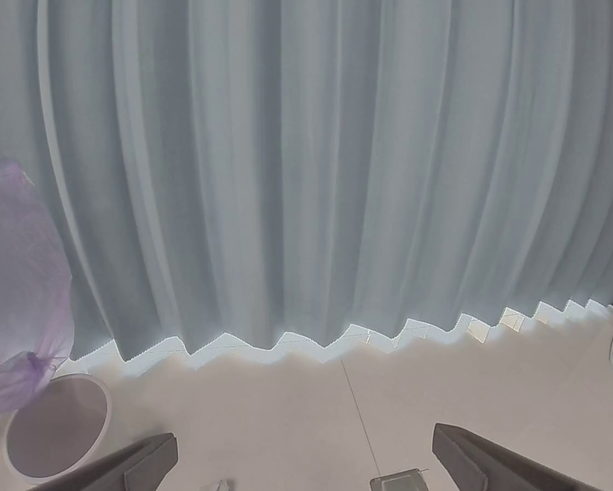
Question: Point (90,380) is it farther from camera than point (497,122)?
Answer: No.

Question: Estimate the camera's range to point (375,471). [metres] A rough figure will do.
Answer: 0.46 metres.

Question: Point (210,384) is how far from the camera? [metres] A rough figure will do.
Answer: 0.68 metres.

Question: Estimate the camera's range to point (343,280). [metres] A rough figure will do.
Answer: 0.73 metres.

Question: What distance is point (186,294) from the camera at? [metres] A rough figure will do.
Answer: 0.69 metres.

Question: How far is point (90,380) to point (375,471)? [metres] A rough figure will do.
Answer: 0.60 metres.

